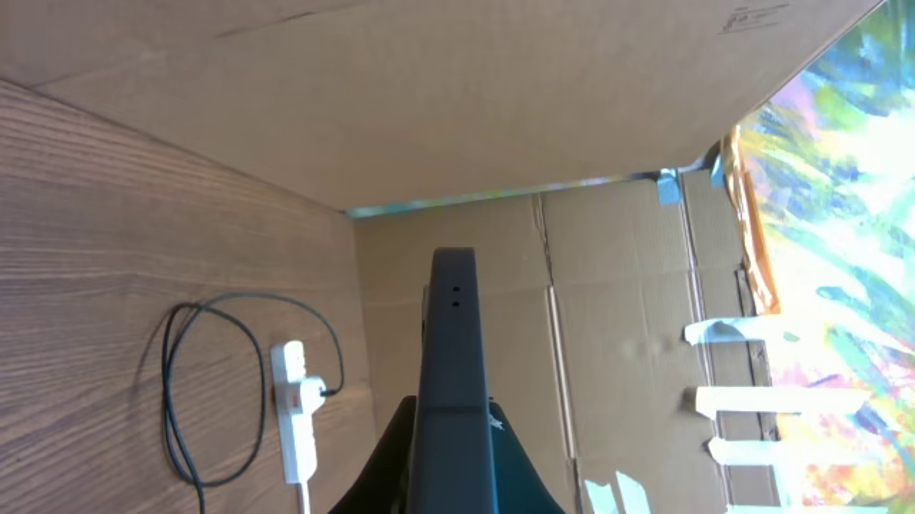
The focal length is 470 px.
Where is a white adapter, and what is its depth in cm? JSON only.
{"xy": [296, 387], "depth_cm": 67.4}
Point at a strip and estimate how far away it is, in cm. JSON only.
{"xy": [716, 399], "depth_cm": 96.0}
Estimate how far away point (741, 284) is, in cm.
96.8
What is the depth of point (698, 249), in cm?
98.4
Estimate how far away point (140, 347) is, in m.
0.46
